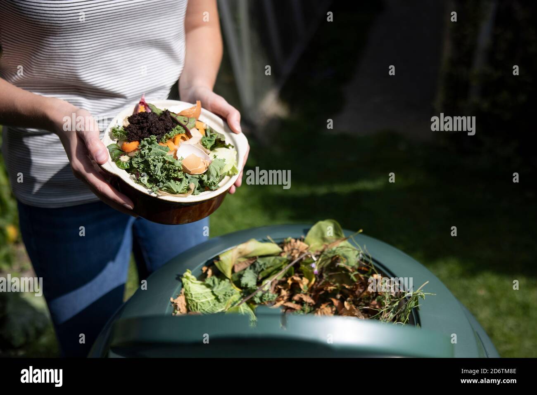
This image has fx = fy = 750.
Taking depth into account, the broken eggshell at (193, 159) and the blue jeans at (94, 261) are 1.1 feet apart.
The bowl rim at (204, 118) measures 0.8 feet across.
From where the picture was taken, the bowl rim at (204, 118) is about 4.5 feet away.
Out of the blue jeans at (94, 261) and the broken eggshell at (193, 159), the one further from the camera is the blue jeans.
